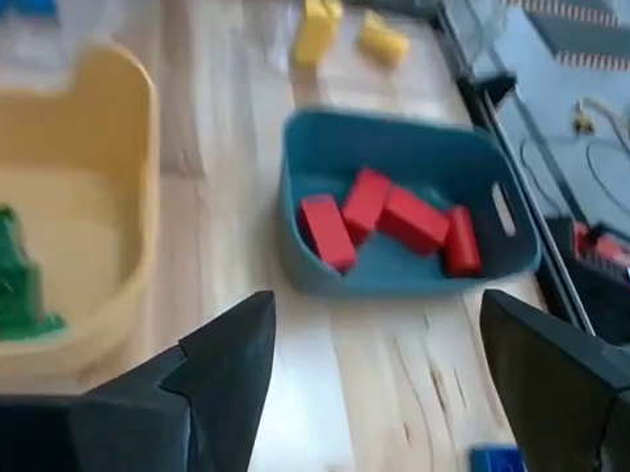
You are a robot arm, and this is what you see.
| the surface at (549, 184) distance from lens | 188 centimeters |
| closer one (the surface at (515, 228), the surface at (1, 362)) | the surface at (1, 362) |
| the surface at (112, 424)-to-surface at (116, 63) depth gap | 22 centimeters |
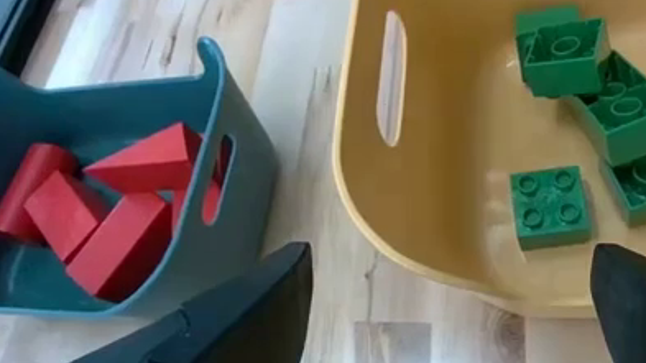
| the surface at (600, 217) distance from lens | 23 centimeters |
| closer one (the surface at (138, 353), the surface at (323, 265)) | the surface at (138, 353) |
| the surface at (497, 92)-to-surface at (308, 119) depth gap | 5 centimeters |
